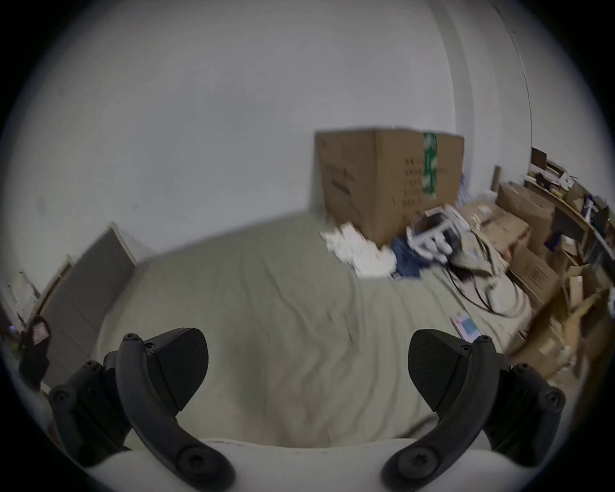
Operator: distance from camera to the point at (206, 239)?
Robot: 1077mm
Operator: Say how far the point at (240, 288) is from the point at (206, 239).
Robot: 613mm
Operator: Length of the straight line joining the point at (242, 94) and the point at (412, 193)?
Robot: 997mm
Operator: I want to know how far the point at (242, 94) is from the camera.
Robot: 733mm
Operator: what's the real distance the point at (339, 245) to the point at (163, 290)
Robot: 885mm
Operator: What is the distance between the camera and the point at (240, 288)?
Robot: 663mm
